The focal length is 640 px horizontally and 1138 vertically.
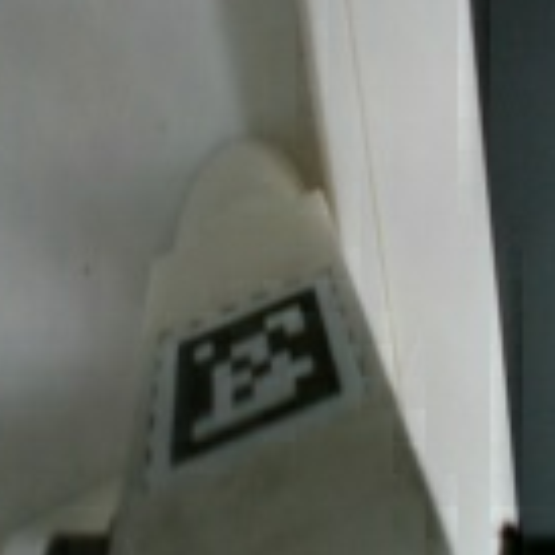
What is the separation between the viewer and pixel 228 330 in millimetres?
93

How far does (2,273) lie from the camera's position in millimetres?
142

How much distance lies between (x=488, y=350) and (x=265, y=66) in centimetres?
5.7

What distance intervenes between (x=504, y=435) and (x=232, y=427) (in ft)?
0.253

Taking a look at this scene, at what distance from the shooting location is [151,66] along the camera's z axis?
0.447ft

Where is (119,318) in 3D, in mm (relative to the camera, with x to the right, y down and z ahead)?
(-36, 5, 147)

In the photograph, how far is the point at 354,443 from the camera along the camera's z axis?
0.070 metres

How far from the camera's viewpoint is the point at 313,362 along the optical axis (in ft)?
0.270

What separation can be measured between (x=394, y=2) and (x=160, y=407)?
0.059m

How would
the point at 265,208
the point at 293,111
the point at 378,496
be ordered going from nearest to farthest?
1. the point at 378,496
2. the point at 265,208
3. the point at 293,111

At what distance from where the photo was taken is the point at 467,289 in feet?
0.413

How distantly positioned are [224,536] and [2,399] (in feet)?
0.328

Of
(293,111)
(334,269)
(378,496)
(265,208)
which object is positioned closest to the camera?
(378,496)

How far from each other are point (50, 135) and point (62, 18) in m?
0.015

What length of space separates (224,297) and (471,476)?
63 millimetres

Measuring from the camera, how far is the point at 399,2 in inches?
4.47

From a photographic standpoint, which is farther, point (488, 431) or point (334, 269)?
point (488, 431)

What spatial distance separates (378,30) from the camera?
11.4 cm

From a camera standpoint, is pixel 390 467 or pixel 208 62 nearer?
pixel 390 467

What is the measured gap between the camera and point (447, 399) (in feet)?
0.426

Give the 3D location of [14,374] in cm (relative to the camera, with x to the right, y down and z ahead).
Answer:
(-6.0, 1.2, 14.7)

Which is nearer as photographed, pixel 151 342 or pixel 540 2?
pixel 151 342

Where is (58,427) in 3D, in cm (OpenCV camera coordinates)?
(-5.1, 2.0, 15.0)
